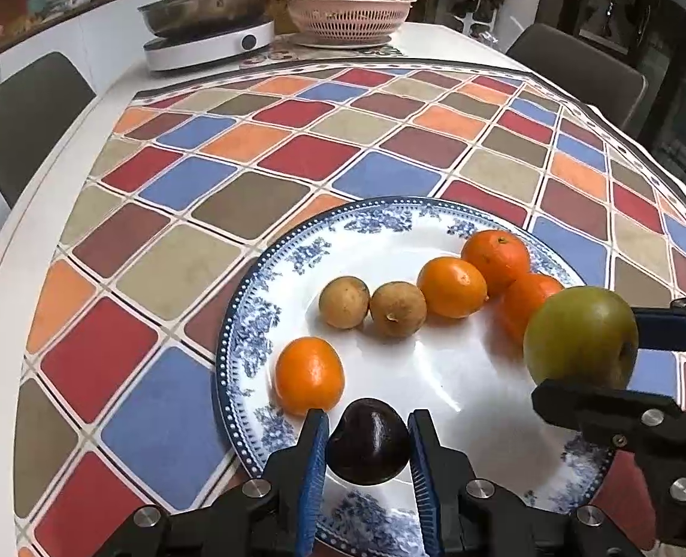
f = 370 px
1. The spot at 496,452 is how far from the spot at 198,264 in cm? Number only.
20.4
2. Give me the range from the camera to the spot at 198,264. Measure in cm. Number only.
22.7
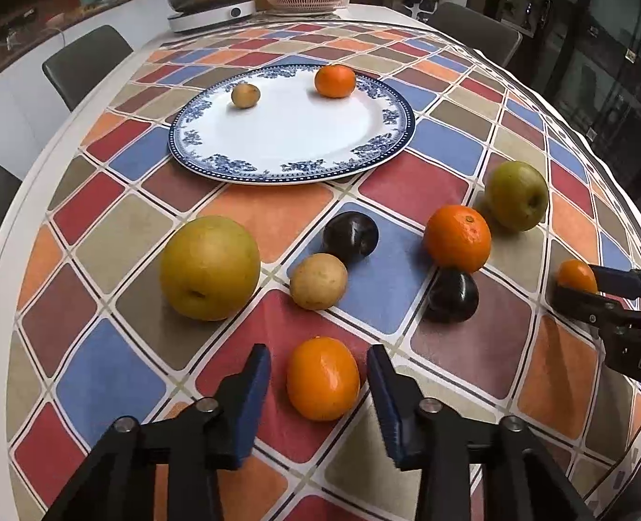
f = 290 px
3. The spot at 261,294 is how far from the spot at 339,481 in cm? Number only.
10.2
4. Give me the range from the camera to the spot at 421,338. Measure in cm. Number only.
13.8
